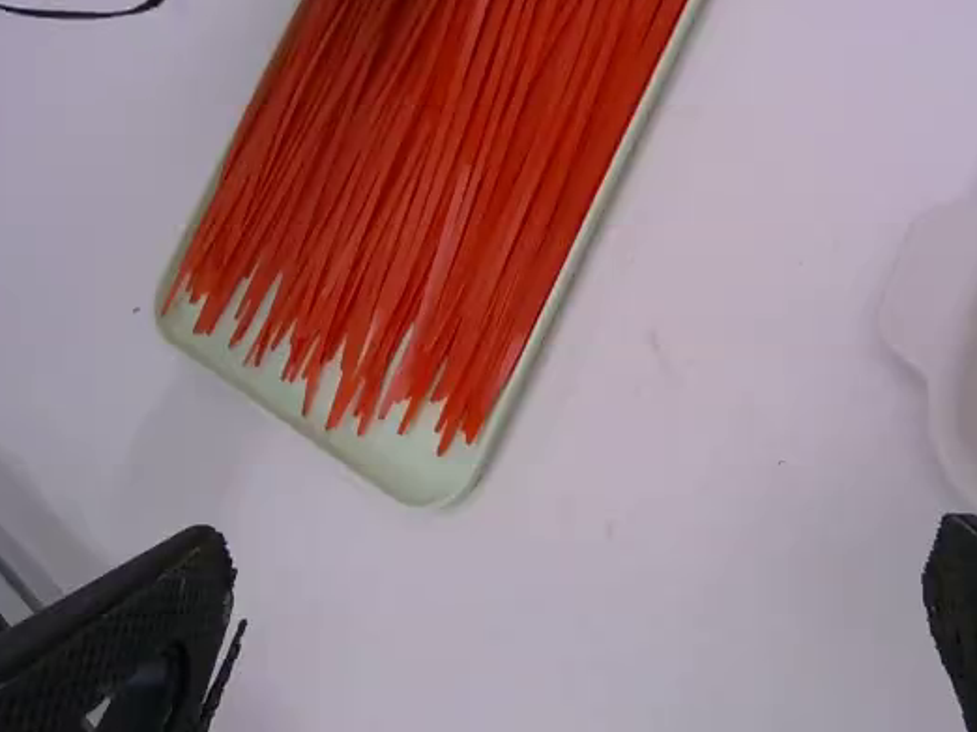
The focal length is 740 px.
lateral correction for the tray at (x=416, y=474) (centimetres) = 8.1 to the left
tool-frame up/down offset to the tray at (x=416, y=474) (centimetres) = 16.6 down
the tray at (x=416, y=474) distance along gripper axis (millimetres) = 216
